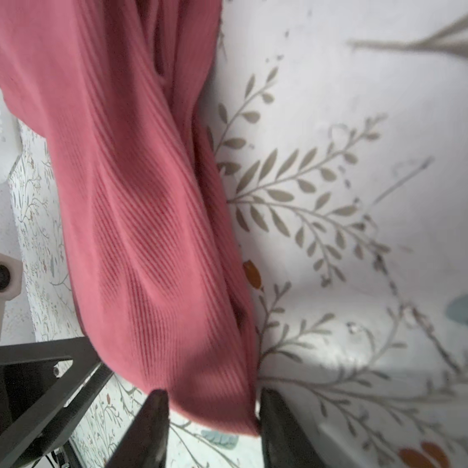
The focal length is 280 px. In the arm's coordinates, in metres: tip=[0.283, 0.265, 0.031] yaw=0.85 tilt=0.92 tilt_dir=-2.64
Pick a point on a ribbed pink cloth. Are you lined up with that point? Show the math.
Ribbed pink cloth: pixel (98, 69)
Spot straight below the gripper: (217, 404)
Gap right in the image ≈ -0.024 m
Gap up in the image ≈ 0.099 m
Image right, in the arm's axes = (cos(yaw), sin(yaw)) = (cos(0.85), sin(0.85)) = (0.660, 0.751)
Image up, in the arm's axes = (-sin(yaw), cos(yaw)) = (-0.751, 0.660)
Move = gap right × image right + gap up × image up = -0.024 × (0.660, 0.751) + 0.099 × (-0.751, 0.660) = (-0.090, 0.047) m
New position = tip + move = (0.283, 0.265) + (-0.090, 0.047) = (0.193, 0.312) m
Distance to move = √((-0.090)² + 0.047²) = 0.102 m
Lined up (within 0.02 m)? 0.102 ≥ 0.02, so no
